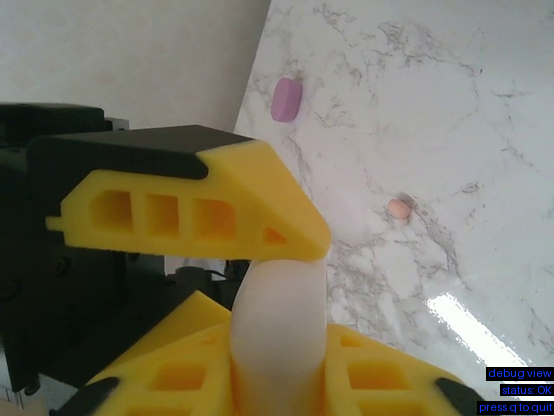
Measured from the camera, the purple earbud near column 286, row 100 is 461 mm away.
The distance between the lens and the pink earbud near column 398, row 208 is 313 mm.
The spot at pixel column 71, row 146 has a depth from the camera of 73 mm.
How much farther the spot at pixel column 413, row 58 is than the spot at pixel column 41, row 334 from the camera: 218 mm.
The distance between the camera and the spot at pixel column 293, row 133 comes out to 484 mm.
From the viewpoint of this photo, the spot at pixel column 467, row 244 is 266 mm away.
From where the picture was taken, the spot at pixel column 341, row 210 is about 391 mm away.
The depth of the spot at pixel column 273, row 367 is 66 mm.
